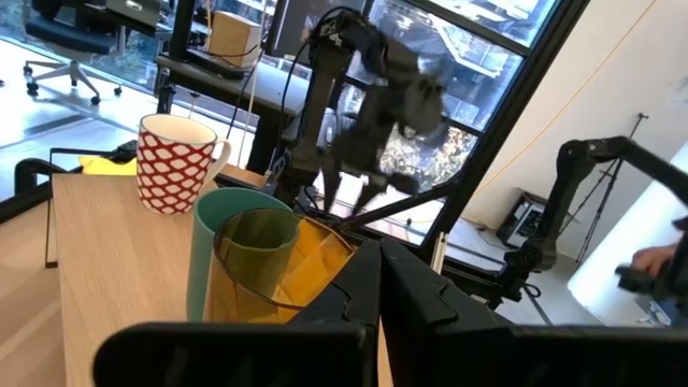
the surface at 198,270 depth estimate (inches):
11
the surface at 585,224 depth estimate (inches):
136
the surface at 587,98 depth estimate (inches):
111
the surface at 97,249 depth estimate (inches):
14
